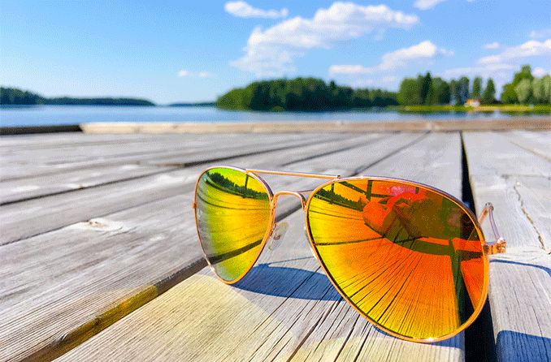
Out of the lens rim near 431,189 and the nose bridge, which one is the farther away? The nose bridge.
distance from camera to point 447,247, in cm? Roughly 21.2 centimeters.
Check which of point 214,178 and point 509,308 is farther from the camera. Point 214,178.
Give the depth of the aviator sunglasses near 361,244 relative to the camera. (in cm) Roughly 22.9 centimeters.
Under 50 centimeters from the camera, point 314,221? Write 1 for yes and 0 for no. 1
